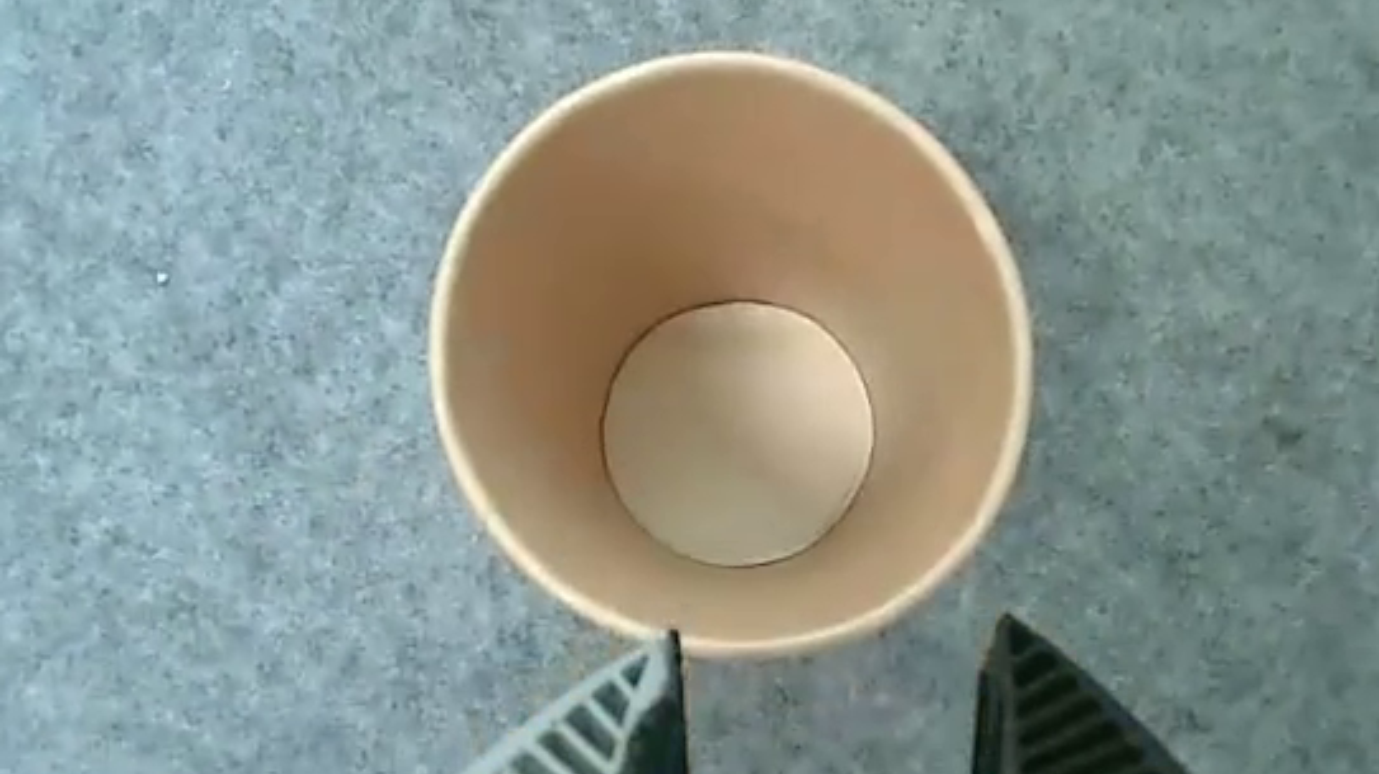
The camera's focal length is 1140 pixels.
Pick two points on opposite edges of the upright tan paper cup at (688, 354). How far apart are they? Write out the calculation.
Actual size ≈ 7.7 cm
Endpoints: (433, 354), (1029, 354)
Size in the image = 1029 - 433 = 596 px
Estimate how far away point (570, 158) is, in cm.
15.6
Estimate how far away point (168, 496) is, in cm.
22.2
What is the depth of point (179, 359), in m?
0.224
